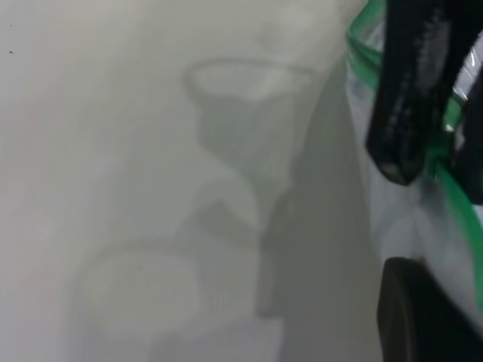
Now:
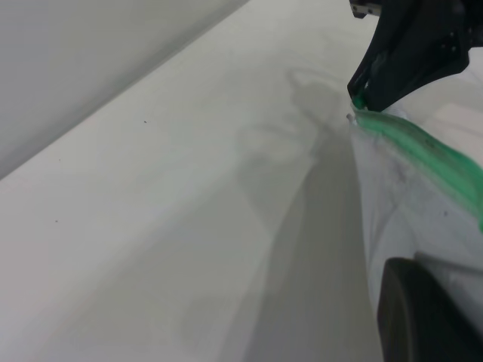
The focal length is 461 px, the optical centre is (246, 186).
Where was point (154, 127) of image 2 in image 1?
[22, 59]
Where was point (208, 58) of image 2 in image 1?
out of view
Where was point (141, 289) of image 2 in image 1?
[12, 292]
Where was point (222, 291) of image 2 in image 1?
[122, 273]
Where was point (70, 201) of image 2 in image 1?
out of view
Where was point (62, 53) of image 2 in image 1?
out of view
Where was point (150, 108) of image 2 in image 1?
[16, 34]
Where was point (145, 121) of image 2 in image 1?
[9, 54]
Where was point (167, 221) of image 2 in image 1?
[44, 190]
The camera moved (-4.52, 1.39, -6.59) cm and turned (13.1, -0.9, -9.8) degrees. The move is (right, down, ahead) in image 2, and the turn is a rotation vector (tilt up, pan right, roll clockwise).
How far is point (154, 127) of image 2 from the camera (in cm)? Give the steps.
Match in image 1: (22, 59)
Lens distortion: small
With the camera's turn undone = (22, 59) rotated by (-13.1, 0.9, 9.8) degrees = (55, 134)
Shift in x = 55 - 154 = -99 px
Pixels from centre = 55 - 246 = -191 px
Depth = (focal length · move right - pixels from centre · move ahead) / shift = (461 · (-4.52) - (-191) · (-6.59)) / (-99) = (-2083.72 - 1258.69) / (-99) = -3342.41 / (-99) = 33.8 cm
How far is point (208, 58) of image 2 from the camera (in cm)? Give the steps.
Match in image 1: out of view, so can't triangulate
Depth ≈ 43.1 cm
